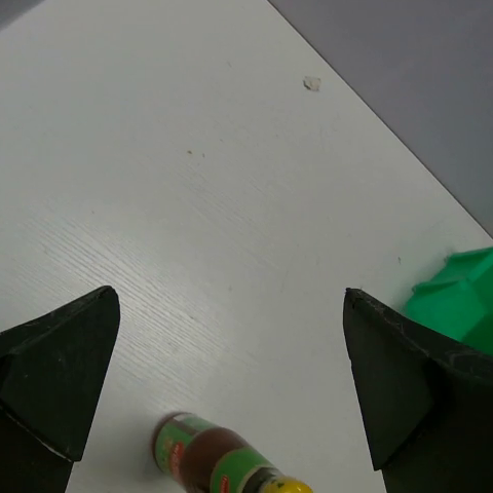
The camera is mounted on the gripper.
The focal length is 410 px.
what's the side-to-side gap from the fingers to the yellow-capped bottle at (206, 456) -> Estimate: 19 millimetres left.
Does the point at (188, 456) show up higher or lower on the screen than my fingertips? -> In the image, the point at (188, 456) appears lower than the fingertips.
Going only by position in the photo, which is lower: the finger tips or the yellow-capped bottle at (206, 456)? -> In the photo, the yellow-capped bottle at (206, 456) appears lower than the finger tips.
